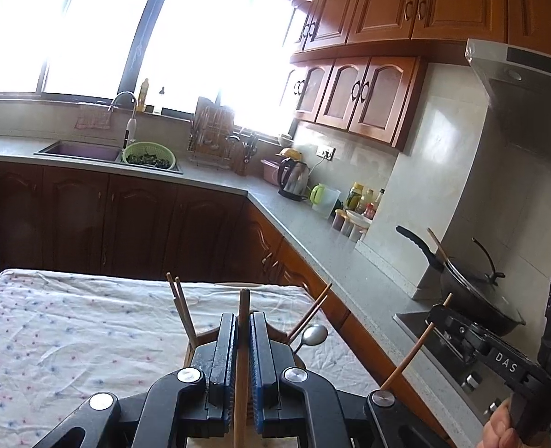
Q1. What's the distance to the spot at pixel [100, 290] from the camera position in mm? No need to be exact.
A1. Close to 502 mm.

Q2. What's the distance to the spot at pixel [2, 218] from the camera position in mm? No need to be exact.
A2. Close to 958 mm.

Q3. What's the distance to the spot at pixel [131, 114] from the camera position in mm? No need to be exact.
A3. Close to 1551 mm.

Q4. What's the distance to the spot at pixel [462, 297] from the camera position in mm? No need to be exact.
A4. Close to 620 mm.

Q5. What's the distance to the spot at pixel [25, 385] from the camera position in mm? No need to be exact.
A5. Close to 238 mm.

Q6. What's the distance to the spot at pixel [289, 40] from the camera position in mm? No need to be exact.
A6. Close to 1687 mm.

